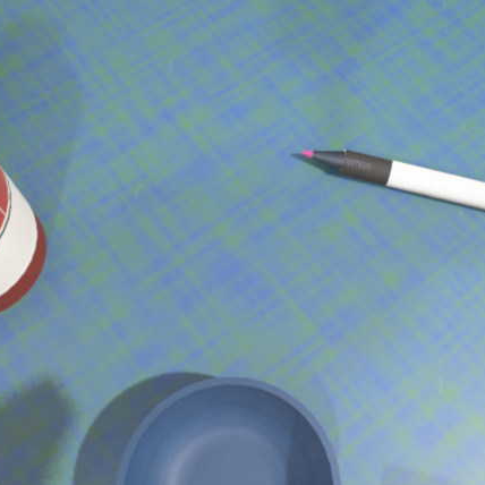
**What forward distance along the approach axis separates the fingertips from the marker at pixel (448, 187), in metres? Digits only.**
0.188

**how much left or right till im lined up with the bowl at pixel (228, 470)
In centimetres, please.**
left 1.3

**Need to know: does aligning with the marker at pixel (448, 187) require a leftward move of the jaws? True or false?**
false

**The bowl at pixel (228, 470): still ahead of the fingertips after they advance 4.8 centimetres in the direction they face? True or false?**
true

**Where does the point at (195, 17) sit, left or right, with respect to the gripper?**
left

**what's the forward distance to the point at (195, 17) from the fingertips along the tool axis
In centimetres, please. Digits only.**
26.8

